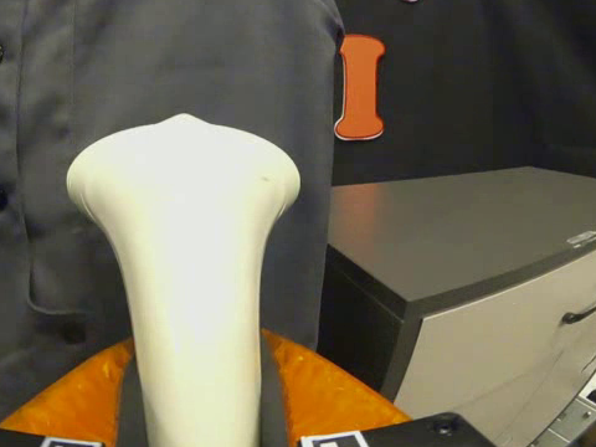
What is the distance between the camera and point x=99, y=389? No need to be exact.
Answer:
Approx. 10 centimeters.
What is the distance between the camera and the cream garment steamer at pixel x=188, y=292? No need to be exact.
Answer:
Approx. 12 centimeters.
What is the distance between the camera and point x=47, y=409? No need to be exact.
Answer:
Approx. 8 centimeters.
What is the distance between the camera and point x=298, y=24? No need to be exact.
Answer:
Approx. 23 centimeters.
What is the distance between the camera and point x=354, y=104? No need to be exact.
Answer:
Approx. 105 centimeters.
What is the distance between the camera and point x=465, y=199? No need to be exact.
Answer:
Approx. 46 centimeters.
